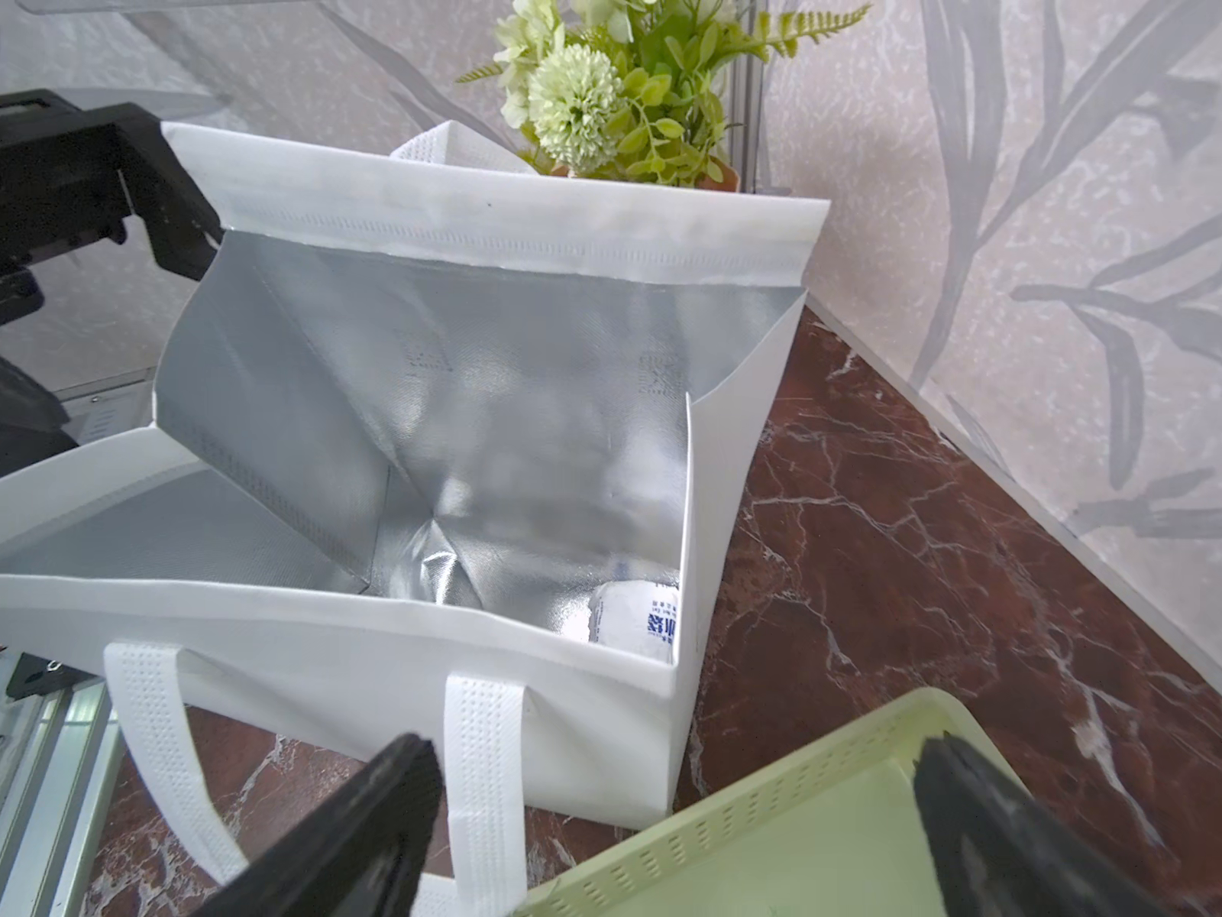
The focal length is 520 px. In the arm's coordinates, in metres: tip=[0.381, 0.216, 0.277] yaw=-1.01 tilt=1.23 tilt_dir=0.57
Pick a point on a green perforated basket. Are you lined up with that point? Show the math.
Green perforated basket: at (807, 842)
Going straight down, the gripper lands at: (693, 913)
Gap right in the image ≈ 0.068 m
Gap up in the image ≈ 0.031 m
Image right, in the arm's axes = (cos(yaw), sin(yaw)) = (cos(-1.01), sin(-1.01)) = (0.532, -0.847)
Image up, in the arm's axes = (-sin(yaw), cos(yaw)) = (0.847, 0.532)
Move = gap right × image right + gap up × image up = 0.068 × (0.532, -0.847) + 0.031 × (0.847, 0.532) = (0.062, -0.041) m
New position = tip + move = (0.381, 0.216) + (0.062, -0.041) = (0.443, 0.175) m
Distance to move = √(0.062² + (-0.041)²) = 0.074 m
Lined up (within 0.02 m)? 0.074 ≥ 0.02, so no
